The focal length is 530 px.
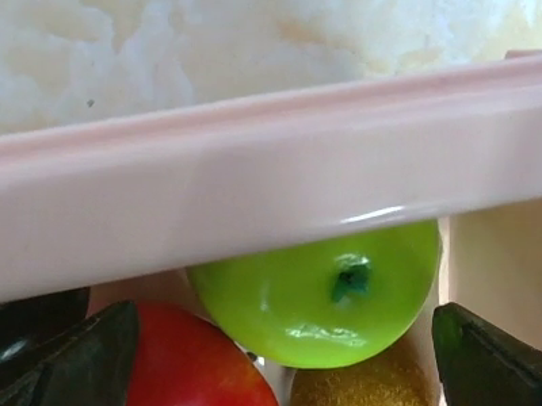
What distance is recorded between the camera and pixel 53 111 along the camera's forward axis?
0.573ft

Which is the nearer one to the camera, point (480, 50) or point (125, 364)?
point (125, 364)

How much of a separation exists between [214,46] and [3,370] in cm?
12.1

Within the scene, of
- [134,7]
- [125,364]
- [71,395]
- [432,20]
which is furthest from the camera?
[432,20]

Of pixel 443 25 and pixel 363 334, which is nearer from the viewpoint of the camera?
pixel 363 334

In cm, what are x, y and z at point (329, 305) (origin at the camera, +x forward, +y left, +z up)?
(14.0, -1.6, -2.8)

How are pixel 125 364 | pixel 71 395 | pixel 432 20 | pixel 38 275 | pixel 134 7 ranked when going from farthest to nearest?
pixel 432 20 > pixel 134 7 > pixel 125 364 > pixel 71 395 > pixel 38 275

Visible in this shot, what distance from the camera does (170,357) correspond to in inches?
5.86

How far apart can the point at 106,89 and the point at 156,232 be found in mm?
114

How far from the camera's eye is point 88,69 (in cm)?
17.3

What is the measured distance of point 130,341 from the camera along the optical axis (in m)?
0.142

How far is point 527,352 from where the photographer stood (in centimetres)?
10.1

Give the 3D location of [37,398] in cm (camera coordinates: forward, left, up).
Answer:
(8.9, 4.1, -3.4)

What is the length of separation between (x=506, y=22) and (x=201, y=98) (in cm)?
11.7

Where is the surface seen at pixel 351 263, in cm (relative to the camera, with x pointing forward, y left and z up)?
(13.9, -2.1, -1.6)

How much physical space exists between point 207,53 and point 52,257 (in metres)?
0.119

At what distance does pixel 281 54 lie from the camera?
0.605ft

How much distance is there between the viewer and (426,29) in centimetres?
19.5

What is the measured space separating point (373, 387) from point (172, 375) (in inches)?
3.04

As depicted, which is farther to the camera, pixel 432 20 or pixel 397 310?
pixel 432 20

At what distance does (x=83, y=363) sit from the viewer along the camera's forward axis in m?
0.109

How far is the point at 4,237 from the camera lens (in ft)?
0.238
